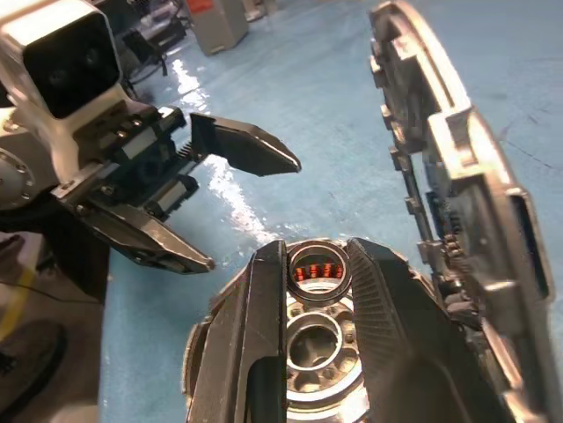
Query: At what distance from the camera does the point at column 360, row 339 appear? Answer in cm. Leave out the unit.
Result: 8.0
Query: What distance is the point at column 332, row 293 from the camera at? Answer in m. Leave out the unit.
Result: 0.105
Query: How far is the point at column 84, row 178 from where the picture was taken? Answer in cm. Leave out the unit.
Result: 14.6
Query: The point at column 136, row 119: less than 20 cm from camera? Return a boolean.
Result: True
